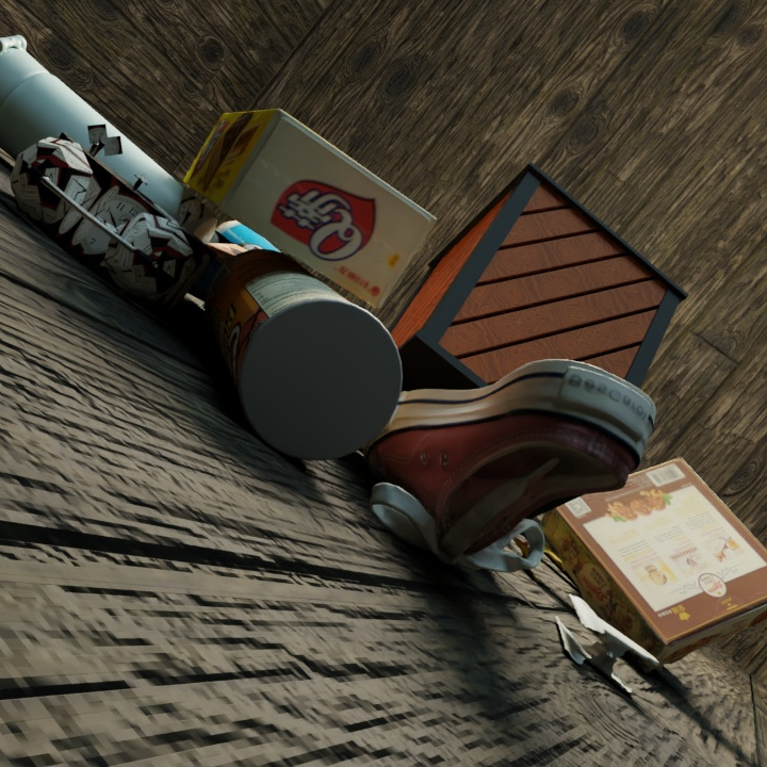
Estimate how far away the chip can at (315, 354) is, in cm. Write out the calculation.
Edge pixels: (289, 258), (289, 457)
True size parallel to the image plane ~ 11.0 cm
Size in pixels = 457 - 258 = 199 px
Focal length ~ 980 px
Depth = focal length * true size / size in pixels = 980 * 11.0 / 199 = 54.2 cm
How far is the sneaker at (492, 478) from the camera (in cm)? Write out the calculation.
Edge pixels: (365, 451), (645, 451)
True size parallel to the image plane ~ 14.4 cm
Size in pixels = 645 - 365 = 280 px
Depth = focal length * true size / size in pixels = 980 * 14.4 / 280 = 50.4 cm
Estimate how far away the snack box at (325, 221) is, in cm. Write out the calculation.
Edge pixels: (208, 136), (406, 269)
True size parallel to the image plane ~ 15.3 cm
Size in pixels = sqrt((406 - 208)**2 + (269 - 136)**2) = 239 px
Depth = focal length * true size / size in pixels = 980 * 15.3 / 239 = 62.7 cm
